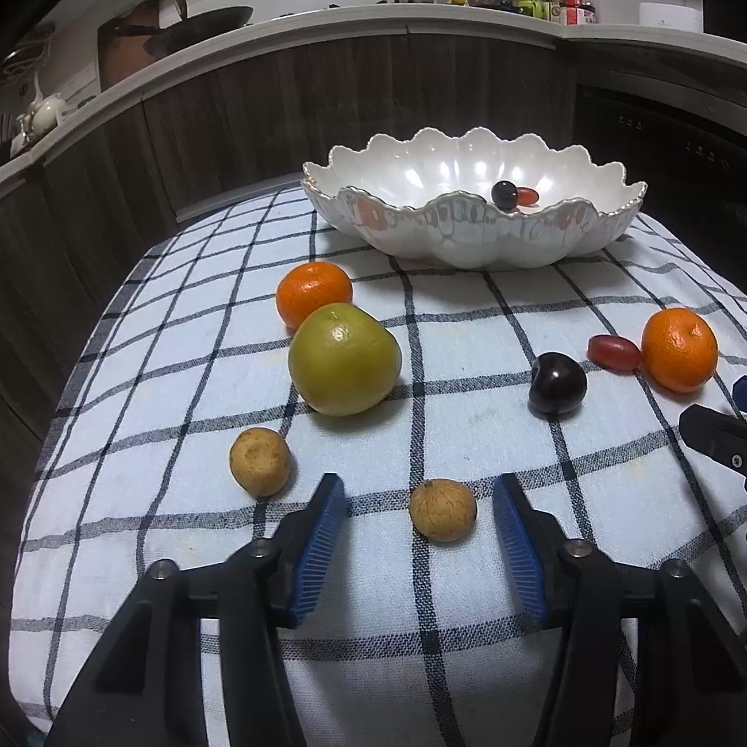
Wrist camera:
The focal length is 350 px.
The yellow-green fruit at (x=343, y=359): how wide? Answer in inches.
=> 2 inches.
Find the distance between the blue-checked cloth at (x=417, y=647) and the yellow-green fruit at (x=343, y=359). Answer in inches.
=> 4 inches.
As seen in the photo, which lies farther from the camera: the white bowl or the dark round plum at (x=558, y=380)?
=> The white bowl.
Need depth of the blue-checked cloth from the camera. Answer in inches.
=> 4 inches.
